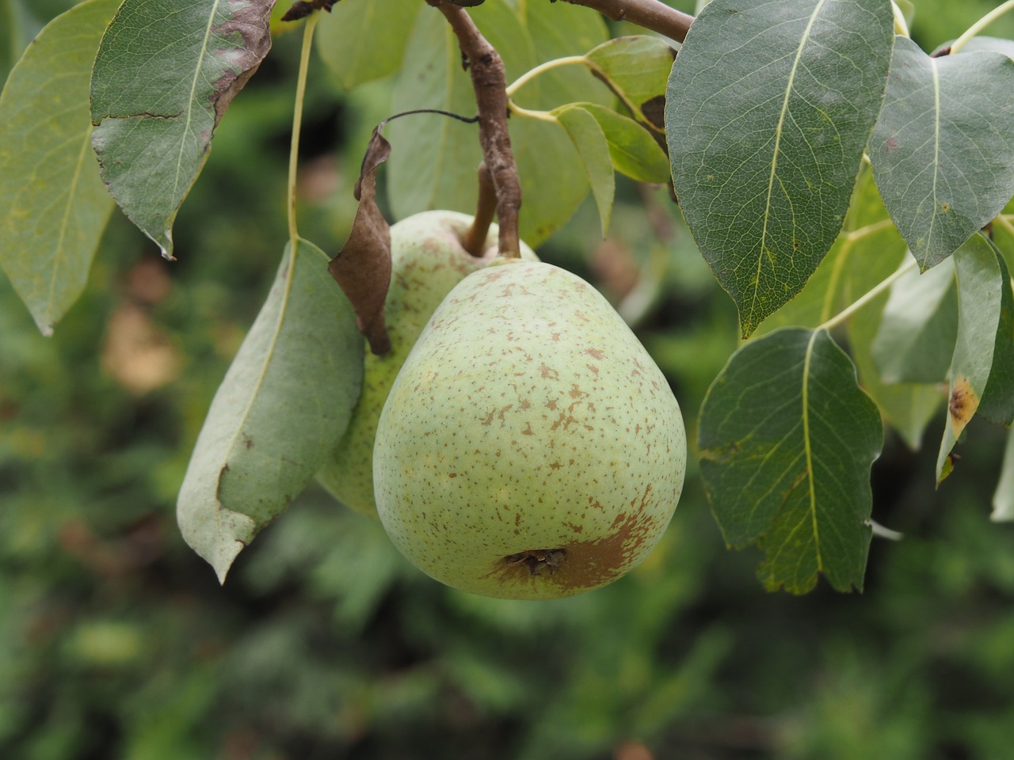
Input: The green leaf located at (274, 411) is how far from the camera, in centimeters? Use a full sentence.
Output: The green leaf located at (274, 411) is at a depth of 36 centimeters.
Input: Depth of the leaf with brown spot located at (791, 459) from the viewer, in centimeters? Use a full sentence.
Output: From where the picture was taken, the leaf with brown spot located at (791, 459) is about 37 centimeters away.
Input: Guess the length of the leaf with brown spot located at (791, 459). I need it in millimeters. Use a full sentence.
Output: The overall length of the leaf with brown spot located at (791, 459) works out to 65 millimeters.
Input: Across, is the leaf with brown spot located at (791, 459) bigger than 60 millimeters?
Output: No
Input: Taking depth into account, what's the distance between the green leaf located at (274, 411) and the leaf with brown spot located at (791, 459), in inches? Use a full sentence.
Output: The distance of the green leaf located at (274, 411) from the leaf with brown spot located at (791, 459) is about 5 inches.
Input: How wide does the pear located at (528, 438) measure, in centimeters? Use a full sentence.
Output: Width-wise, the pear located at (528, 438) comes in at 7 centimeters.
